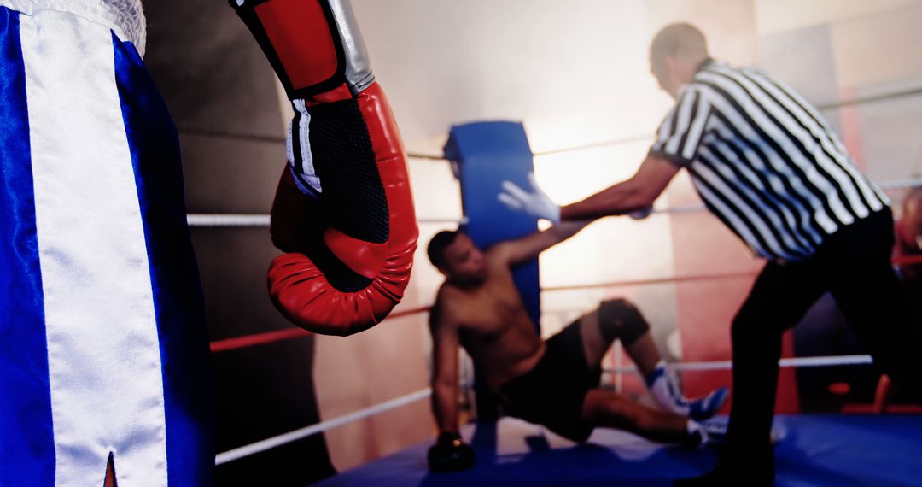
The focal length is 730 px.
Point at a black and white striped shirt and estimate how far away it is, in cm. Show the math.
Pixel: (764, 162)
Opposite edges: (679, 92), (845, 225)
Size in pixels = sqrt((845 - 679)**2 + (225 - 92)**2) = 213 px
Real size ~ 57.0 cm
Distance = focal length * real size / size in pixels = 730 * 57.0 / 213 = 195.4 cm
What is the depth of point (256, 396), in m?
2.52
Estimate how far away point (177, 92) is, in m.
2.37
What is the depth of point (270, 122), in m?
2.75
